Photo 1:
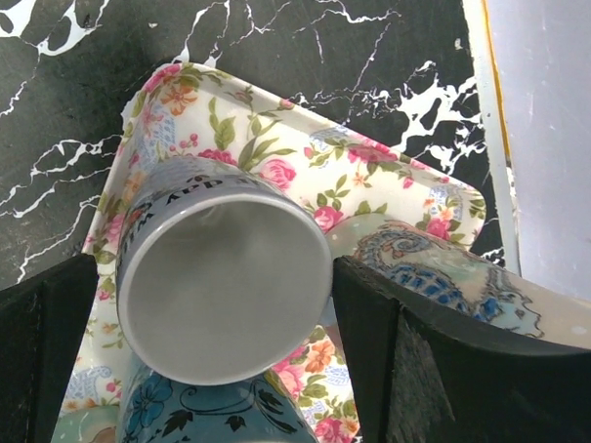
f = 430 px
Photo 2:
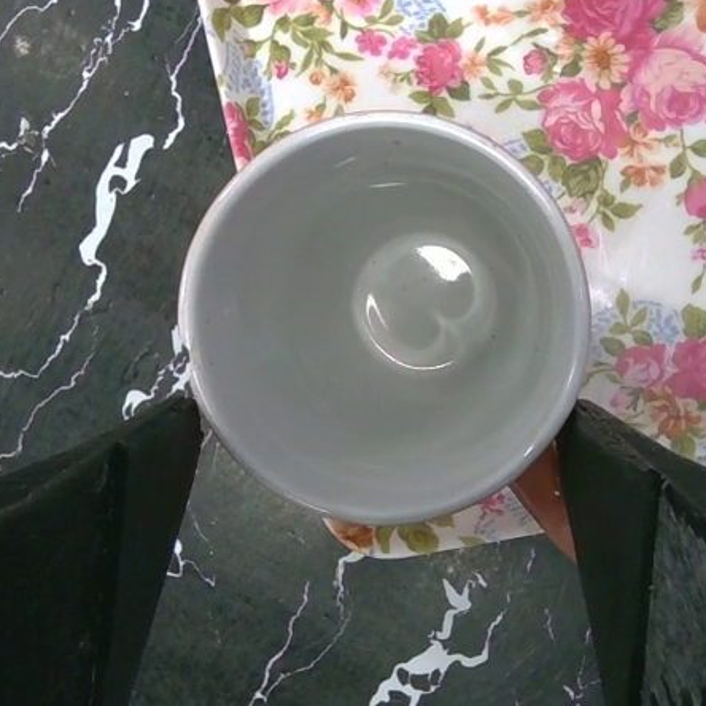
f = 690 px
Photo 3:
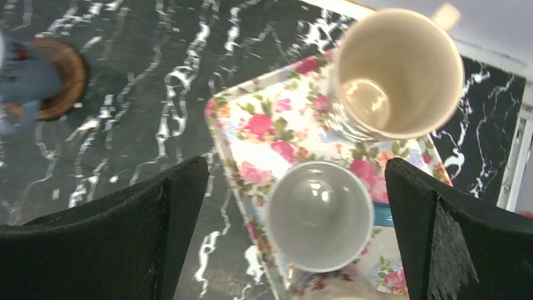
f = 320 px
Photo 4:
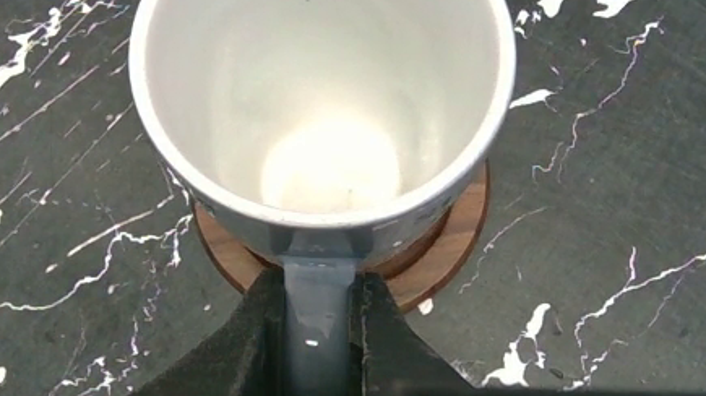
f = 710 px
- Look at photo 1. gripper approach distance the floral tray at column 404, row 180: 3.4 in
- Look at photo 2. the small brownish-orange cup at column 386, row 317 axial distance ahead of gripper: 1.0 in
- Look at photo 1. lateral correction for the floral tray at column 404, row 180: Right
